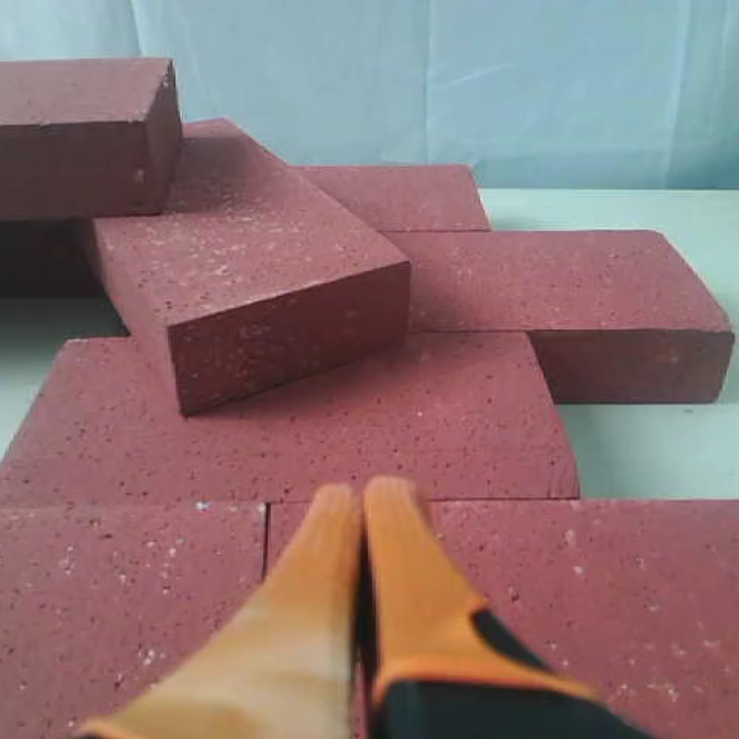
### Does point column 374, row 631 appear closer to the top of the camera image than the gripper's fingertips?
no

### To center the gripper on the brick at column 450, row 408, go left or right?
right

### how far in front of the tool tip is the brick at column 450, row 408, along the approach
207 mm

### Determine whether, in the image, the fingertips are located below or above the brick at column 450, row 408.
below

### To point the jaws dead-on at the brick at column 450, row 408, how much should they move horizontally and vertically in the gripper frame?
39 mm right, then 78 mm down

